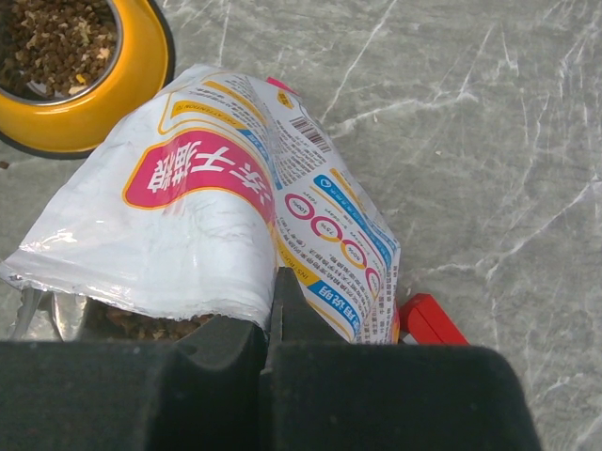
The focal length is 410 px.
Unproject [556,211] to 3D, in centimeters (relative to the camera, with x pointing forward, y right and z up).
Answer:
(44.8, 27.8, 1.5)

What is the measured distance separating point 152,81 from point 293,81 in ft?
0.481

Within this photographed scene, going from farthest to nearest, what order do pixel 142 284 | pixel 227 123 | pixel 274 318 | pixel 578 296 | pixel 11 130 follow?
1. pixel 578 296
2. pixel 11 130
3. pixel 227 123
4. pixel 142 284
5. pixel 274 318

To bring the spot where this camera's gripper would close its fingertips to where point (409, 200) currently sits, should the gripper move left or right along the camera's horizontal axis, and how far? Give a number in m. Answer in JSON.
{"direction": "right", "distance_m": 0.124}

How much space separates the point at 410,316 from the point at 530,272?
15.2cm

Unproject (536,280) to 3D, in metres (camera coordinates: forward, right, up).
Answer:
(0.435, 0.249, -0.058)

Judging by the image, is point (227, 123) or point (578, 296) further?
point (578, 296)

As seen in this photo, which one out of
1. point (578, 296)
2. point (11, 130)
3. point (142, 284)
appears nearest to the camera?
point (142, 284)

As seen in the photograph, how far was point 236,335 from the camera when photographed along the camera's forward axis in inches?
3.24

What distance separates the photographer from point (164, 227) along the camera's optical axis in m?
0.141

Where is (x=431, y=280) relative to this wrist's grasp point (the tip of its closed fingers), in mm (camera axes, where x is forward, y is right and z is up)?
(277, 144, -39)

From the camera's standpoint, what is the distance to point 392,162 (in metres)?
0.439

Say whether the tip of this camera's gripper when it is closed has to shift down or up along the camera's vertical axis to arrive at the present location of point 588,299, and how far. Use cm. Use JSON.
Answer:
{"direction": "down", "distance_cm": 6.1}

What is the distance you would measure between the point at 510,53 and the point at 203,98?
16.80 inches

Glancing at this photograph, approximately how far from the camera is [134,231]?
0.146m

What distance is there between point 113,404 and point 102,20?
484 millimetres

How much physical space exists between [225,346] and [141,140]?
13.0cm

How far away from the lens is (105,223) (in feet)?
0.491

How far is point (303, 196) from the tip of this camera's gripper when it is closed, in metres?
0.083

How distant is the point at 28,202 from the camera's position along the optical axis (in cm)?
40.1

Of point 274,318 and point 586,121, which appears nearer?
point 274,318

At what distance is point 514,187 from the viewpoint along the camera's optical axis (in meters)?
0.447

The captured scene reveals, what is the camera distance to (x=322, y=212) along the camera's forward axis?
227 millimetres

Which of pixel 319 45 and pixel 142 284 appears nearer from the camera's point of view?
pixel 142 284

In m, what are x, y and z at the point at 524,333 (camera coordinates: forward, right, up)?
(0.427, 0.232, -0.112)

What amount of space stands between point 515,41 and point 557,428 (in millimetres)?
423

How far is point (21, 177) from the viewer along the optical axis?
40.4 centimetres
